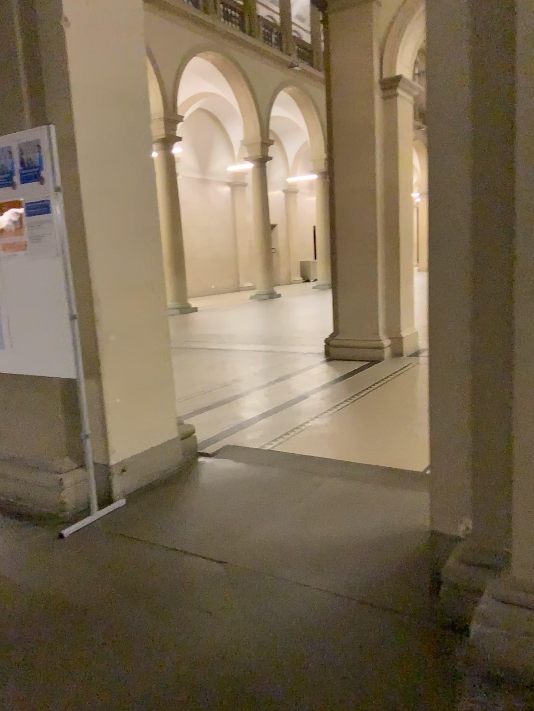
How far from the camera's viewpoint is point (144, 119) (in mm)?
3250

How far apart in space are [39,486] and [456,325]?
2.37 meters

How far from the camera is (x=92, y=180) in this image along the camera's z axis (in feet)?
9.88

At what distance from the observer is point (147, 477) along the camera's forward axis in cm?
338

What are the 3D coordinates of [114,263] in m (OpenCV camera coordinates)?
(-0.81, -0.45, 3.14)

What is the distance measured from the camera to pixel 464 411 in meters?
2.08

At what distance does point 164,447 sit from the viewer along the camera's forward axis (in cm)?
351

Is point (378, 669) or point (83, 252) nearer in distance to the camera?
point (378, 669)

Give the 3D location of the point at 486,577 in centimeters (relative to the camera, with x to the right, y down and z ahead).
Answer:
(73, 76, 195)

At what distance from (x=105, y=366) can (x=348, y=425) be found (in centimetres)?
192

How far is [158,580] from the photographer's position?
2379 millimetres

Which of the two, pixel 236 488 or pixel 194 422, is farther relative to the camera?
pixel 194 422

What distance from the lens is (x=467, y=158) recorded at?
6.43ft

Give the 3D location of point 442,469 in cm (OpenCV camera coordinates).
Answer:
(67, 46, 223)

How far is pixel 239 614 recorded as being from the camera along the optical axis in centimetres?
214

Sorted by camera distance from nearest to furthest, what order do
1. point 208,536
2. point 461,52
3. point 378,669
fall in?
point 378,669
point 461,52
point 208,536

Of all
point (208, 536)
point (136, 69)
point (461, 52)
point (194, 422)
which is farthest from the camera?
point (194, 422)

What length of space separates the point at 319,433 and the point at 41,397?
6.17ft

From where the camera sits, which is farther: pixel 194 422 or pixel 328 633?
pixel 194 422

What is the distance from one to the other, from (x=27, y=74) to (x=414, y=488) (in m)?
2.92

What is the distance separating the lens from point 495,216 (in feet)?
6.00

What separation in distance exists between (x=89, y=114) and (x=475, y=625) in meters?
2.82

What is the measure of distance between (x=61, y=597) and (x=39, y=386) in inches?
51.7
